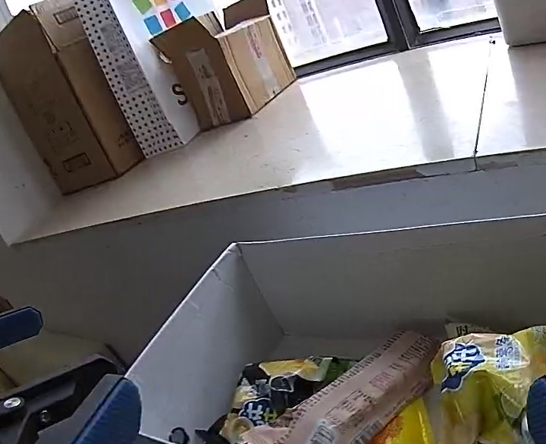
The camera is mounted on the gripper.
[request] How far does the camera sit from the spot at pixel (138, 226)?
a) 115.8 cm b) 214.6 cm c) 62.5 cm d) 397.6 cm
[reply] c
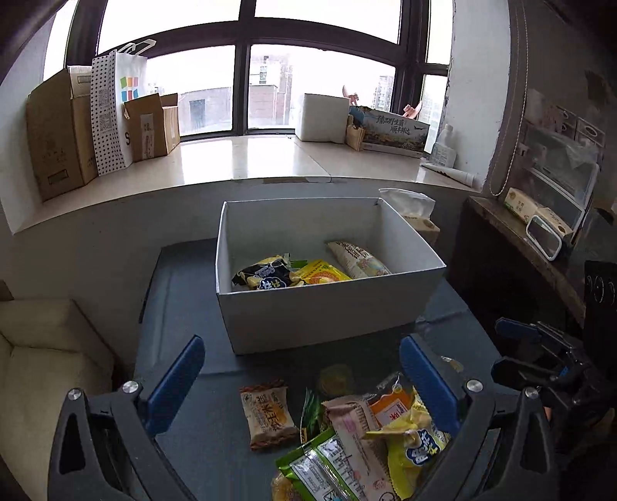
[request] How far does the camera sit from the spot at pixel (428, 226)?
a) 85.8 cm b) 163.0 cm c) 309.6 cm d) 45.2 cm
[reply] d
